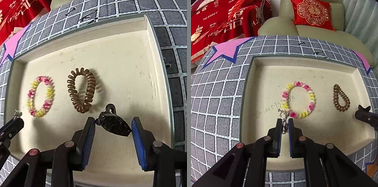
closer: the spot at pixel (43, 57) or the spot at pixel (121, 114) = The spot at pixel (121, 114).
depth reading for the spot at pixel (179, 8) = 13.9 centimeters.
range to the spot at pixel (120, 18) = 14.1 centimeters.
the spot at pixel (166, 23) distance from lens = 14.5 centimeters.
